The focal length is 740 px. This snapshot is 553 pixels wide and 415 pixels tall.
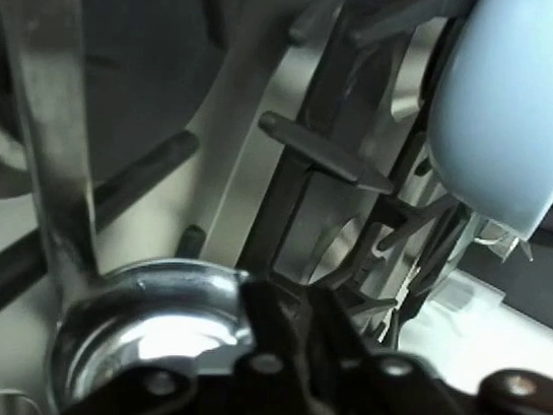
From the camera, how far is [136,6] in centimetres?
19.5

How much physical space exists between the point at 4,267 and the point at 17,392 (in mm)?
198

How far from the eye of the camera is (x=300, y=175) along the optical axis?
1.136 ft

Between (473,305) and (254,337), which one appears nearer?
(254,337)

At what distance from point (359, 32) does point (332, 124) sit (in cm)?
9.6

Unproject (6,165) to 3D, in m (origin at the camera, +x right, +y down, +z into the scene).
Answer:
(-0.084, -0.013, 0.224)

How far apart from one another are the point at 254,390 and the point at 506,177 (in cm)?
25.6

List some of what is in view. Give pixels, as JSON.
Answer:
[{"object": "serving spoon", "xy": [61, 158]}]

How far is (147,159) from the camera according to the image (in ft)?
0.59

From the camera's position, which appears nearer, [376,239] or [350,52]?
[350,52]

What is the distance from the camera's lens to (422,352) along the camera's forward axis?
4.175ft

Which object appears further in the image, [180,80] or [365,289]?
[365,289]

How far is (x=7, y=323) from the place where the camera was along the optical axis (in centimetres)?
28.6

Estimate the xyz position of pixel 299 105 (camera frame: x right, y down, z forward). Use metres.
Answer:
(0.009, -0.045, 0.337)

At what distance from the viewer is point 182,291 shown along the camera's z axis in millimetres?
171

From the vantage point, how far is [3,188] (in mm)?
232

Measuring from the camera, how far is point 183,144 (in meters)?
0.19
